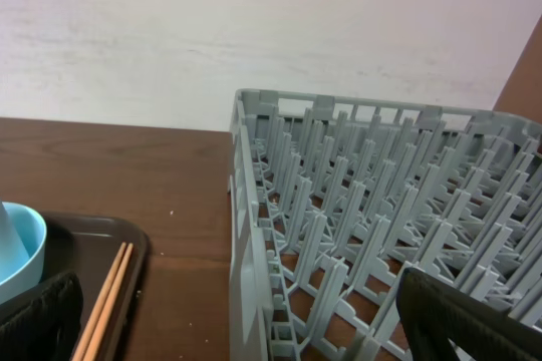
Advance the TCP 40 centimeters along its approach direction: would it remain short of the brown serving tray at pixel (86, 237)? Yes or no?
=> no
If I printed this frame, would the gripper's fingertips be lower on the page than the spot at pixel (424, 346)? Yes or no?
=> No.
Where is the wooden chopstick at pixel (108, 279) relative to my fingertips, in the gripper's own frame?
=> The TCP reaches the wooden chopstick at pixel (108, 279) after a tool-frame translation of 11.1 centimeters left, 13.0 centimeters down and 15.4 centimeters forward.
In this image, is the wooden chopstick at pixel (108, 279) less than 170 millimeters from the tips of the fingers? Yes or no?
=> no
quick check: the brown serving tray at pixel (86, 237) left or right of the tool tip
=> Left, I think.
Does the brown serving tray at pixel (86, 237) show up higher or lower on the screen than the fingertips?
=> The brown serving tray at pixel (86, 237) is higher in the photo.
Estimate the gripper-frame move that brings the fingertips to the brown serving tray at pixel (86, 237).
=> Go 15.4 centimeters left, 12.6 centimeters down and 21.3 centimeters forward.
